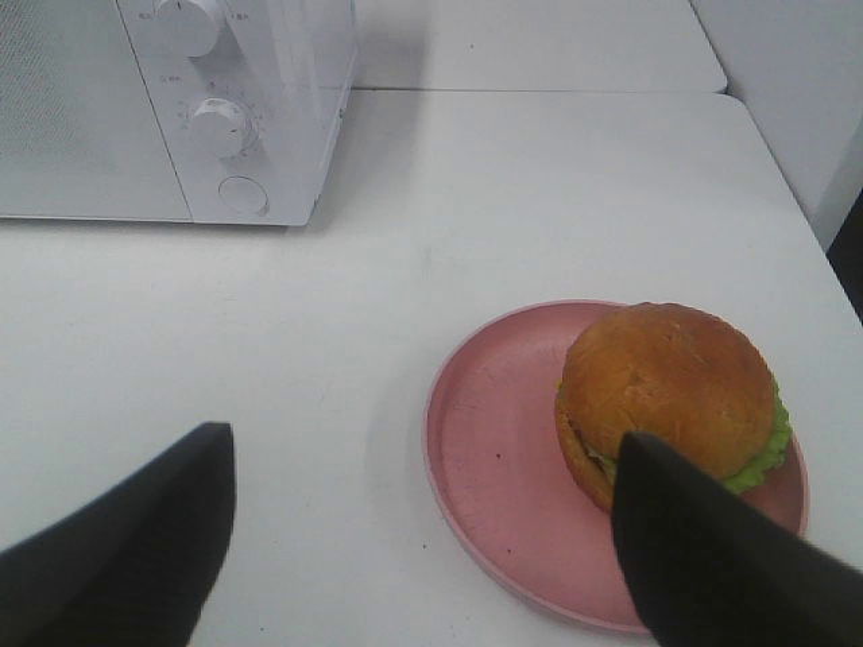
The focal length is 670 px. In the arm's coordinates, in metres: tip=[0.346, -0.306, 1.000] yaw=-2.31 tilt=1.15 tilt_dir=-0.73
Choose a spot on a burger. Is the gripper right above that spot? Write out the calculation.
Burger: at (668, 384)
Spot straight below the gripper: below the picture
Error right in the picture ≈ 0.111 m
Error up in the picture ≈ 0.128 m
Picture right, in the arm's axes = (cos(yaw), sin(yaw)) = (cos(-2.31), sin(-2.31)) = (-0.674, -0.739)
Picture up, in the arm's axes = (-sin(yaw), cos(yaw)) = (0.739, -0.674)
Move = error right * picture right + error up * picture up = 0.111 * (-0.674, -0.739) + 0.128 * (0.739, -0.674) = (0.020, -0.168) m
Target = tip + move = (0.346, -0.306) + (0.020, -0.168) = (0.366, -0.474) m
Length of the move = sqrt(0.020^2 + (-0.168)^2) = 0.169 m
Lined up (within 0.02 m)? 0.169 >= 0.02, so no
